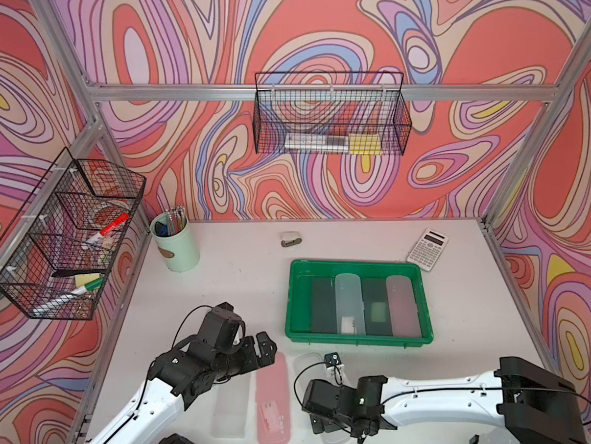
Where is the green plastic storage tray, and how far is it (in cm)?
(342, 302), 102.2 cm
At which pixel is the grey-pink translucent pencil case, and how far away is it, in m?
(406, 322), 0.966 m
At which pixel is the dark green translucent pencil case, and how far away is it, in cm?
(374, 289), 102.6 cm
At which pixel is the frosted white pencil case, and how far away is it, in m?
(349, 302), 1.015 m
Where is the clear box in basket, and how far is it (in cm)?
(341, 143), 84.1 cm
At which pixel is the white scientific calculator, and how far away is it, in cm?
(425, 254), 112.0 cm
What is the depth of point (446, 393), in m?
0.50
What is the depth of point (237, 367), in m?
0.68
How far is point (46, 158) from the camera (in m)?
0.78
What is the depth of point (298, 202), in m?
1.21
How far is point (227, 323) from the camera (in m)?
0.61
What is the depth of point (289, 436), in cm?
80.4
